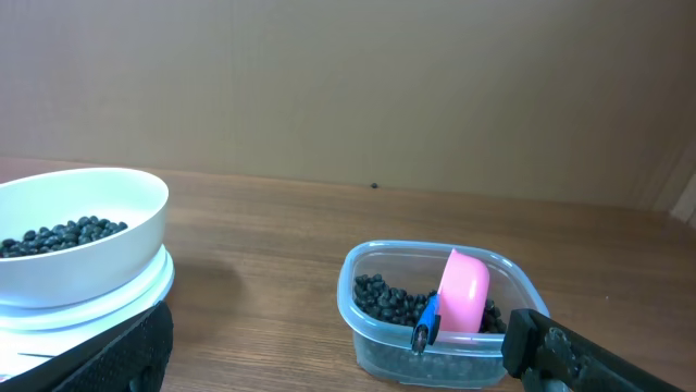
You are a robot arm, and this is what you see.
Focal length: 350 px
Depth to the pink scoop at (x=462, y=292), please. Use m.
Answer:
0.275m
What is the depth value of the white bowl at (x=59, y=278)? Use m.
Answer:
0.254m
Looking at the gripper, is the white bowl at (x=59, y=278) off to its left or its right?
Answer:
Left
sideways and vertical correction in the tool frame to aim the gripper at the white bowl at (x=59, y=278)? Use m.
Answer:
Left by 0.209m, down by 0.089m
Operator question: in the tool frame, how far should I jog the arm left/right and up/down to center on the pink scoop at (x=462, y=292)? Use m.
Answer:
Right by 0.091m, down by 0.112m
